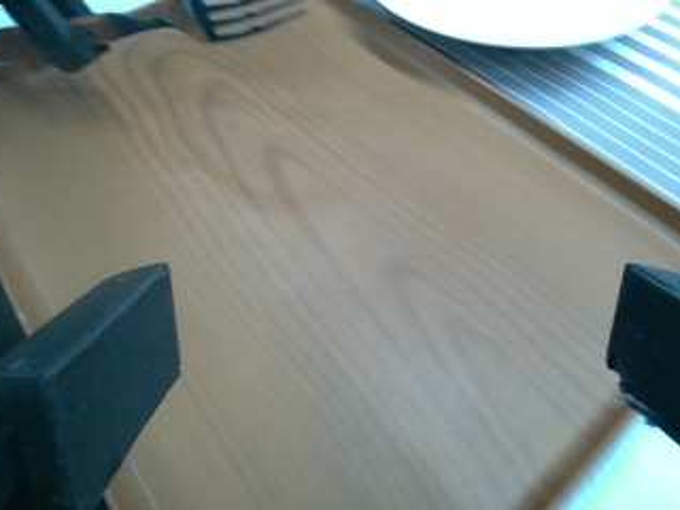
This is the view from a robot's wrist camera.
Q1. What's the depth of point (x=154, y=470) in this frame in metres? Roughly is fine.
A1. The distance between the lens and point (x=154, y=470) is 0.17 meters.

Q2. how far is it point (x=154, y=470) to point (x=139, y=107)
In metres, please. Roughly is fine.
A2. The Euclidean distance from point (x=154, y=470) to point (x=139, y=107) measures 0.21 meters.

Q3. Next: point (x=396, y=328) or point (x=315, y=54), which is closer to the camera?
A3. In the depth comparison of point (x=396, y=328) and point (x=315, y=54), the closer one is point (x=396, y=328).

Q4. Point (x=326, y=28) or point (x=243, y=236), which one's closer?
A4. In the comparison between point (x=243, y=236) and point (x=326, y=28), the closer to the camera is point (x=243, y=236).

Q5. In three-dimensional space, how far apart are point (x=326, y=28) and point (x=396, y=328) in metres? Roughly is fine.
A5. Point (x=396, y=328) lies at a distance from point (x=326, y=28) of about 0.23 meters.

